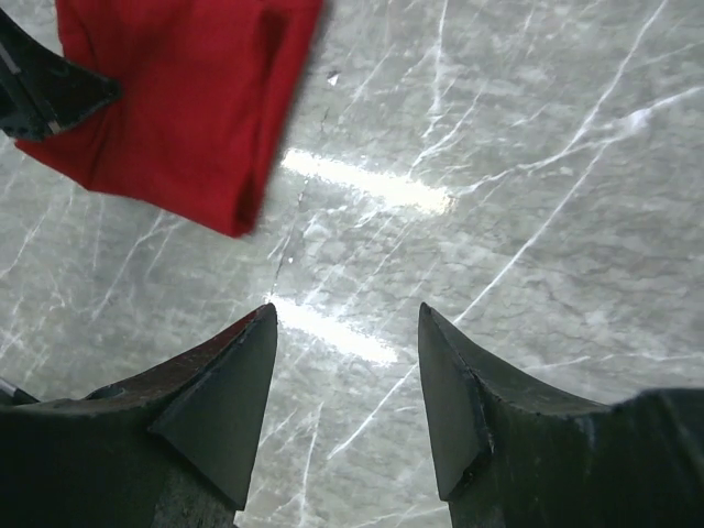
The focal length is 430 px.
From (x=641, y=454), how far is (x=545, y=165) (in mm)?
313

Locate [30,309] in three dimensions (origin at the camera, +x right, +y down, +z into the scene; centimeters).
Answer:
(-37.9, 5.5, 49.1)

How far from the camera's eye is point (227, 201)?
1.255 feet

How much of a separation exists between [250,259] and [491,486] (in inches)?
13.93

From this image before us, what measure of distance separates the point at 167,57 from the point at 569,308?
0.414 m

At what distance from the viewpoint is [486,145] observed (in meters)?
0.328

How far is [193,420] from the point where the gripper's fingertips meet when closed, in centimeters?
7.7

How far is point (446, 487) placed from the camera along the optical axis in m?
0.102

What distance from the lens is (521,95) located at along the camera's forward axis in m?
0.319

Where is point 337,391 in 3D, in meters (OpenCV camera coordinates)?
(-0.020, 0.110, 0.368)

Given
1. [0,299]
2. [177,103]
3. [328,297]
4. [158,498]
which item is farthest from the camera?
[0,299]

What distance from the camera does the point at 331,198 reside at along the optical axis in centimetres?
36.9

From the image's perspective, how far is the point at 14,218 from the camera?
498 millimetres

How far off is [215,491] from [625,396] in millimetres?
303

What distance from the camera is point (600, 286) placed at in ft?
0.993

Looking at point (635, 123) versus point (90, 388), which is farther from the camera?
point (90, 388)

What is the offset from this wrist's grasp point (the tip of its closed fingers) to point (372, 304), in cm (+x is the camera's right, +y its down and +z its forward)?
(1.5, 1.7, 20.8)

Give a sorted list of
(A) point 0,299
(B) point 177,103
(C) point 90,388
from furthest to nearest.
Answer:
(A) point 0,299 → (C) point 90,388 → (B) point 177,103

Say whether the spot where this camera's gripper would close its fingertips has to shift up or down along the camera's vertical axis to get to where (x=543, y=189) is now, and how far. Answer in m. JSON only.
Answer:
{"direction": "up", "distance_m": 0.071}

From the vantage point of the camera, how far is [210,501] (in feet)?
0.282

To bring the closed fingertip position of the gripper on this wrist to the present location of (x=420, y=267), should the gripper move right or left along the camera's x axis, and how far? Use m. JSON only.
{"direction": "right", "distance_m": 0.053}

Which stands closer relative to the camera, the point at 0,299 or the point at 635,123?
the point at 635,123

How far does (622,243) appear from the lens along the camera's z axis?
0.979 ft

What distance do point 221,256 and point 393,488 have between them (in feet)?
0.828

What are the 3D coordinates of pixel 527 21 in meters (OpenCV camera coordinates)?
(0.124, -0.178, 0.318)

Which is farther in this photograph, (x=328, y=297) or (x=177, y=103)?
(x=177, y=103)

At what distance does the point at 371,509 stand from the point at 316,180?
281 millimetres
